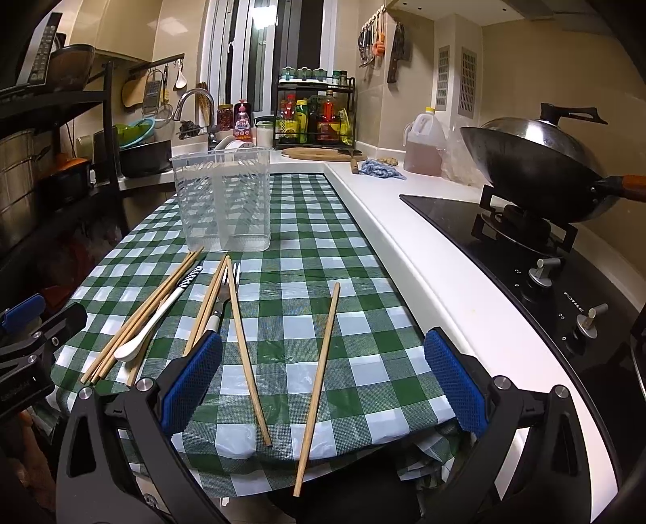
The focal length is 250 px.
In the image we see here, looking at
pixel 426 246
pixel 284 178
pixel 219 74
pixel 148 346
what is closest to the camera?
pixel 148 346

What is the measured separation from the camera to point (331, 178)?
67.2 cm

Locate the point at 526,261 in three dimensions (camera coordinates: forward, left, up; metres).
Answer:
(0.270, -0.295, 0.004)

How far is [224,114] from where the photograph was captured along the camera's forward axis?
111.5 centimetres

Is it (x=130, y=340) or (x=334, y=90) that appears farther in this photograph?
(x=334, y=90)

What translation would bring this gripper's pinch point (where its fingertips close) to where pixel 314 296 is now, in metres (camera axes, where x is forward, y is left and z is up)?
(0.162, 0.011, -0.001)

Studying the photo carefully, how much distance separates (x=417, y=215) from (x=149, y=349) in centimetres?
43.2

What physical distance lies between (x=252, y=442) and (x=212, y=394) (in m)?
0.06

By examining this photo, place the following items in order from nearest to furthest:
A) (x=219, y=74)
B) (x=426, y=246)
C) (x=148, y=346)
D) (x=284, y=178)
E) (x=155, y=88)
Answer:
1. (x=148, y=346)
2. (x=426, y=246)
3. (x=284, y=178)
4. (x=155, y=88)
5. (x=219, y=74)

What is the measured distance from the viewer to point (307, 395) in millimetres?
182

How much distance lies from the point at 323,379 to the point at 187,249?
311mm

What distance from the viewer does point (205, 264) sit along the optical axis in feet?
1.10

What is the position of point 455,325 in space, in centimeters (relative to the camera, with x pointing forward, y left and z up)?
(17.7, -10.8, -5.1)

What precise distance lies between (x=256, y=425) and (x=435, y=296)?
0.19 metres

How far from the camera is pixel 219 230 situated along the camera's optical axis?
1.173ft

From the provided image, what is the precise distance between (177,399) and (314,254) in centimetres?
31.6

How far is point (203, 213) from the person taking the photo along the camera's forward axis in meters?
0.34

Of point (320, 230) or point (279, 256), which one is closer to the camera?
point (279, 256)

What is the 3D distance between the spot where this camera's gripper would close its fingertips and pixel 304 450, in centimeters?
9.8

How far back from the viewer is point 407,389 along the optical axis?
0.611 ft

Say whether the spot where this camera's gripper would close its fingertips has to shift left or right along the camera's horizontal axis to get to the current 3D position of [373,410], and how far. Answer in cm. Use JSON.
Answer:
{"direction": "right", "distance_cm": 3.9}

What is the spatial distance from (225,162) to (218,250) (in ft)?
0.46

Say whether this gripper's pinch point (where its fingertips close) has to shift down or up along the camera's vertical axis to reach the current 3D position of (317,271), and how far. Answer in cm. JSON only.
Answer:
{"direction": "up", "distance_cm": 2.7}

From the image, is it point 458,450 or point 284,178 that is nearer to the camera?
point 458,450

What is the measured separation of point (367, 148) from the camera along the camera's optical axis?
97.5 cm

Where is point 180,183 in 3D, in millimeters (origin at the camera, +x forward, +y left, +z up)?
(312, 213, 120)

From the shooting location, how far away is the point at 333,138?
1123 mm
